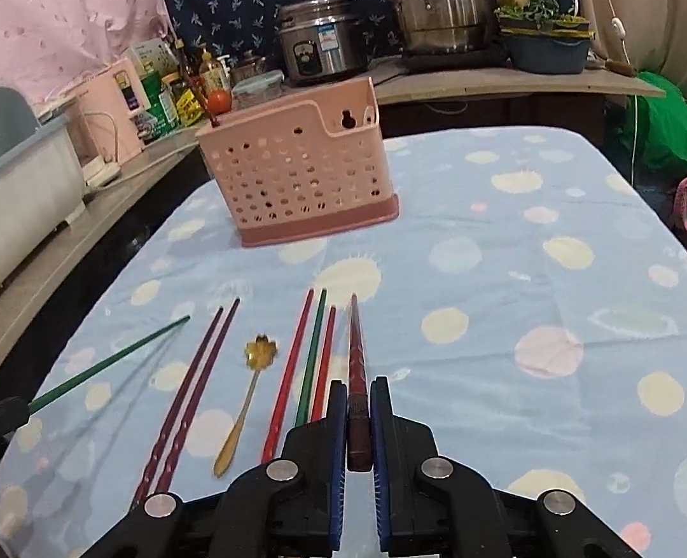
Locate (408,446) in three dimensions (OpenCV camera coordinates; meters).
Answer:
(0.014, 0.036, 0.079)

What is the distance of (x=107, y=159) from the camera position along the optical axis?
79.0 centimetres

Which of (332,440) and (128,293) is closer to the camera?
(332,440)

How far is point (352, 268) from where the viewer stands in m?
0.363

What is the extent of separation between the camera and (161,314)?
390 millimetres

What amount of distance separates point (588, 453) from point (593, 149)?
46.2 centimetres

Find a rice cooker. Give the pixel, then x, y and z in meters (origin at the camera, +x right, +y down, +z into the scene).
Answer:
(320, 37), at (-0.071, -0.670, 0.948)

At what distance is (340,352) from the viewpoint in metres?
0.288

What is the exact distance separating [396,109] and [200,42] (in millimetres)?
946

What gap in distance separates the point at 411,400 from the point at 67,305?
800mm

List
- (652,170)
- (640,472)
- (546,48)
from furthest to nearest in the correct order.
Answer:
(652,170) → (546,48) → (640,472)

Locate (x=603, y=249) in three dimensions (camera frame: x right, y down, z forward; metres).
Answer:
(0.230, -0.029, 0.295)

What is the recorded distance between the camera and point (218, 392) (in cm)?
28.6

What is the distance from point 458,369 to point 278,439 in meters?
0.127

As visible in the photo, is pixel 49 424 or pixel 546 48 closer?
pixel 49 424

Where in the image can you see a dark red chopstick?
(356, 352)

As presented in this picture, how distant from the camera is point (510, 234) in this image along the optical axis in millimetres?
341

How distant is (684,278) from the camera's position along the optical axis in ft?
0.790

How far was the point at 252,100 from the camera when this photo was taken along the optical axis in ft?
3.282
